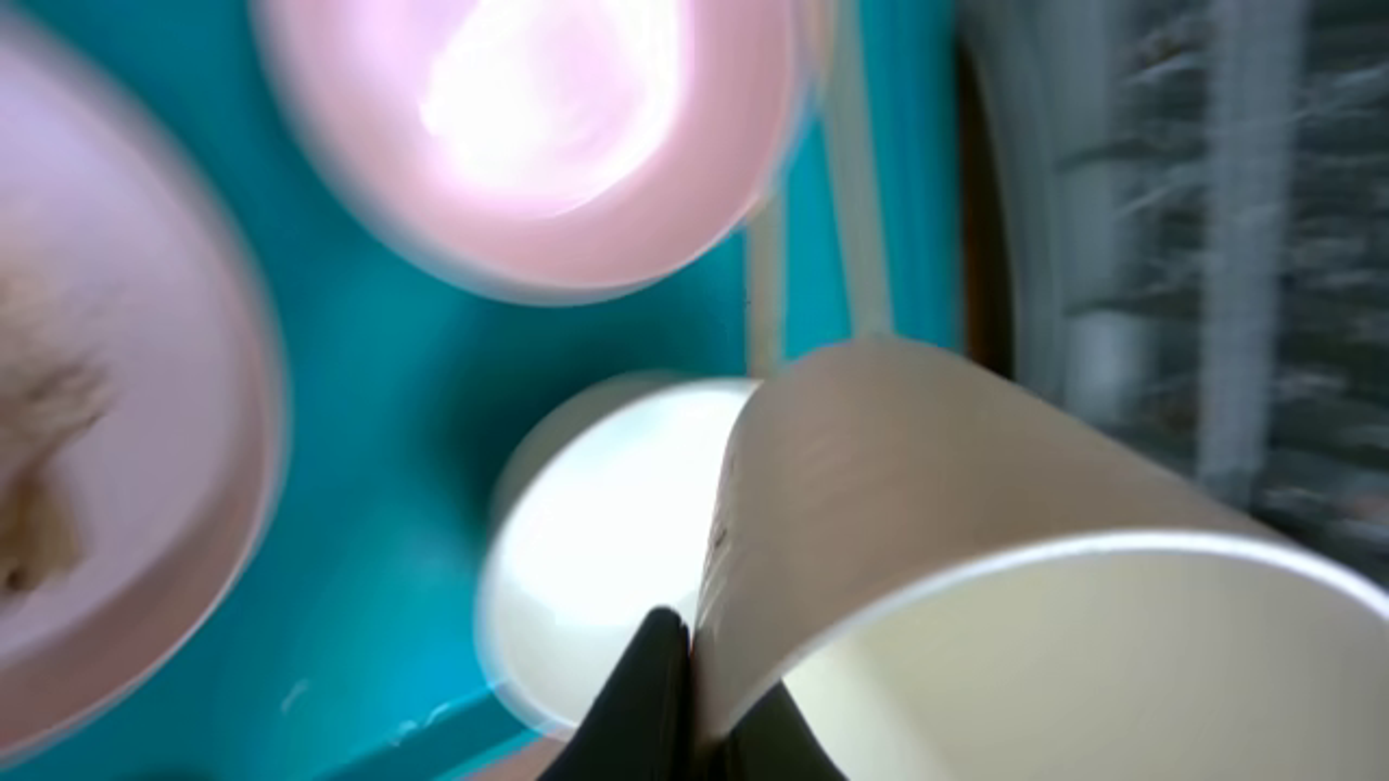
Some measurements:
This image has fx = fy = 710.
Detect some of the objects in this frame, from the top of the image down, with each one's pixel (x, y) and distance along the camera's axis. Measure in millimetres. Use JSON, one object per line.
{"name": "pink bowl", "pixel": [532, 150], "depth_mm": 190}
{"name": "gray dish rack", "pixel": [1194, 194], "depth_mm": 204}
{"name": "pink plate", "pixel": [174, 487], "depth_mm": 178}
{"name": "white cup", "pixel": [606, 506], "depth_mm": 233}

